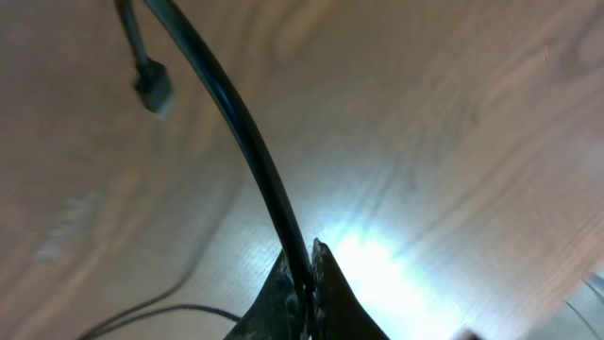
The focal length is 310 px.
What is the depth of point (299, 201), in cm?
28.8
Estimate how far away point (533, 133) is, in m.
0.313
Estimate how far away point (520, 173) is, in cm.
32.2
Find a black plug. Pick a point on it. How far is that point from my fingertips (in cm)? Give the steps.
Where the fingertips would meet: pixel (298, 281), depth ≈ 9.5 cm
Black plug: pixel (154, 85), depth ≈ 24.4 cm
Ahead = object depth - fingertip depth = 24.4 - 9.5 = 14.9 cm
Right of the fingertips ≈ -11.6 cm
Down from the fingertips ≈ -10.1 cm
Straight-line distance = √(ahead² + right² + down²) = √(14.9² + (-11.6)² + (-10.1)²) = 21.4 cm
